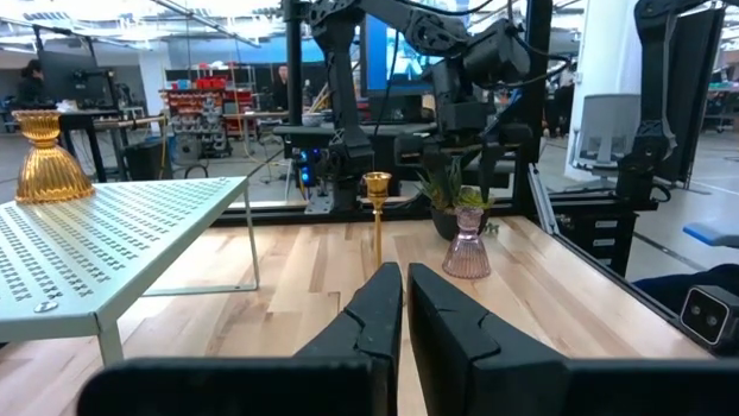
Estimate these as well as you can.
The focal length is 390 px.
Assess if pixel (538, 131) is at a larger distance from the camera than pixel (234, 266).

Yes

Assess if pixel (607, 88) is at a larger distance from the camera than the small green potted plant located at (443, 189).

Yes

Assess if pixel (212, 279) is at a larger distance from the camera than pixel (367, 338).

Yes

Assess if pixel (499, 156) is at a larger distance from the camera than pixel (580, 287).

Yes

In three-dimensional space, how far apart are pixel (367, 338) and the small green potted plant located at (443, 189) in cm? No need to be exact. Say it as you would aloud.

Fifty-four centimetres

How far is it from pixel (607, 88) over to pixel (499, 156) in cm? No need to be exact. Say it as you would aloud.

Two hundred thirty-seven centimetres

